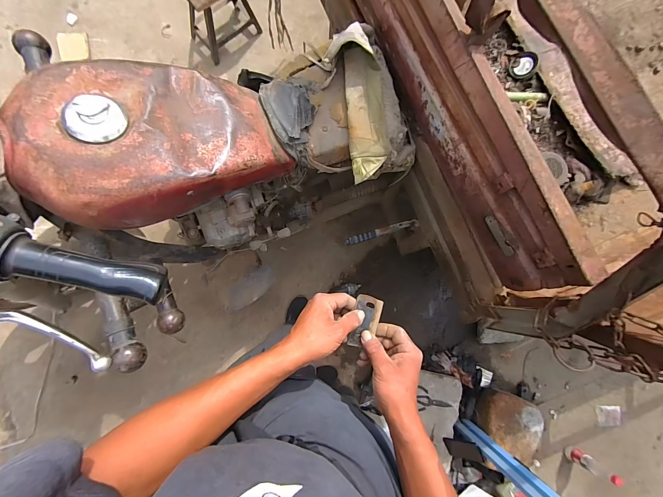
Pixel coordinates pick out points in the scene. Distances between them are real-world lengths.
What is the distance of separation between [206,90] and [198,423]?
1.987 feet

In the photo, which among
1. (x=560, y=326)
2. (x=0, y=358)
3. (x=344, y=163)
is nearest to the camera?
(x=560, y=326)

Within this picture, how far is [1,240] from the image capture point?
272 millimetres

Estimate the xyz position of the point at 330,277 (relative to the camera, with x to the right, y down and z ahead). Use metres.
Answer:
(-0.007, 0.139, 1.455)

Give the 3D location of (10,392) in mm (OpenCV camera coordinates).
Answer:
(-1407, 631, 1317)

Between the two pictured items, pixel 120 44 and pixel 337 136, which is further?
pixel 120 44

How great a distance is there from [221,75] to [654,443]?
2678mm

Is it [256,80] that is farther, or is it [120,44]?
[120,44]

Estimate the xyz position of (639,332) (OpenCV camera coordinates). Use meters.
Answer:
(0.501, 0.136, 0.489)

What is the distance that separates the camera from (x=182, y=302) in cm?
136.6

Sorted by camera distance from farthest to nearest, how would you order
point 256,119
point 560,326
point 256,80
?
1. point 256,80
2. point 256,119
3. point 560,326

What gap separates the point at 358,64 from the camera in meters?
0.689

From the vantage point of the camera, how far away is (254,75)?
41.59 inches

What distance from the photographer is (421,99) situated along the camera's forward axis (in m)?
0.663

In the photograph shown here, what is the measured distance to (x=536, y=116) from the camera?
0.848 m

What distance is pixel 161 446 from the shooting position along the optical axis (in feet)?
1.040

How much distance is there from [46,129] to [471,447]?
1.727m

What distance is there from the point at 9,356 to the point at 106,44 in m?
1.502

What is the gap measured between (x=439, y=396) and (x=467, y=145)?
3.648ft

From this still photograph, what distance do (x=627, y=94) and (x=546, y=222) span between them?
20.7 cm

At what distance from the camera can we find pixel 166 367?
1.327 meters

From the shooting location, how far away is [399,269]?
1.442m
